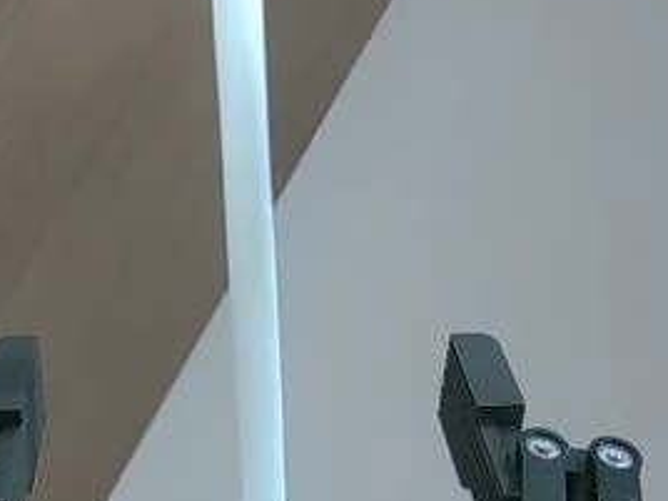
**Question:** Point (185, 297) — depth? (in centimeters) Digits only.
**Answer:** 71.2

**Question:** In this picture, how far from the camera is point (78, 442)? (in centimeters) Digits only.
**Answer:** 67.1

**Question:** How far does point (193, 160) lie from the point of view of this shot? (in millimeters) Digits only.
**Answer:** 628

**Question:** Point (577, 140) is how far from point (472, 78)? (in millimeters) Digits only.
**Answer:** 88

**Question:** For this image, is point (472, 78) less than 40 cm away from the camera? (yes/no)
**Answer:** No.

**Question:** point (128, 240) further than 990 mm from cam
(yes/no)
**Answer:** No.

